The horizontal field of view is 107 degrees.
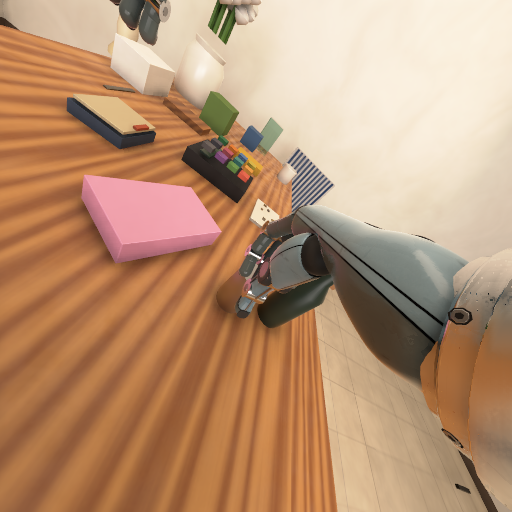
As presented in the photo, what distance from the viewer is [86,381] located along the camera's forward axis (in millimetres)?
202

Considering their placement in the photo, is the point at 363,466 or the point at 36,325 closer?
the point at 36,325

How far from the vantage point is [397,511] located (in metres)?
1.222

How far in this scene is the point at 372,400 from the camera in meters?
1.730

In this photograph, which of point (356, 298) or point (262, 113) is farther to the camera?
point (262, 113)

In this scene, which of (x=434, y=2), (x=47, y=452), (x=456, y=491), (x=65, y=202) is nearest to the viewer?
(x=47, y=452)

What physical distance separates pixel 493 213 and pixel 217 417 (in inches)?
112.12

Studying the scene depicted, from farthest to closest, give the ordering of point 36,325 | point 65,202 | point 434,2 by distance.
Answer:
1. point 434,2
2. point 65,202
3. point 36,325

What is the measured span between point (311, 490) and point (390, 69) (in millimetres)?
2283

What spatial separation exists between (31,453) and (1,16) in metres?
3.002

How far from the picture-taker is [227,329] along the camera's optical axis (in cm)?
34.5

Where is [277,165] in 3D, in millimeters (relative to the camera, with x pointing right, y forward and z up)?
(164, 1425, 690)

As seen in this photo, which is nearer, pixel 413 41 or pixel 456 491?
pixel 413 41

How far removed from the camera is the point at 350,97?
4.742 feet

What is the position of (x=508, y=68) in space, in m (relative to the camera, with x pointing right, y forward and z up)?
(1.682, 1.245, 1.249)

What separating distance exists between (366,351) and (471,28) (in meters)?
2.742

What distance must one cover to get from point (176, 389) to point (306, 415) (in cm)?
62.0

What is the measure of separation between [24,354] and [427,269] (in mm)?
325

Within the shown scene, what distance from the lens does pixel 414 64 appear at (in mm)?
1296

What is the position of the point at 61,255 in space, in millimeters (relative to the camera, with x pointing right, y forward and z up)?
(-264, 254, 1)

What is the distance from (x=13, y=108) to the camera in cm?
33.7

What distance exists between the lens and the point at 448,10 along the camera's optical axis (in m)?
1.144

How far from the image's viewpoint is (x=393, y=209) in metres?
1.899
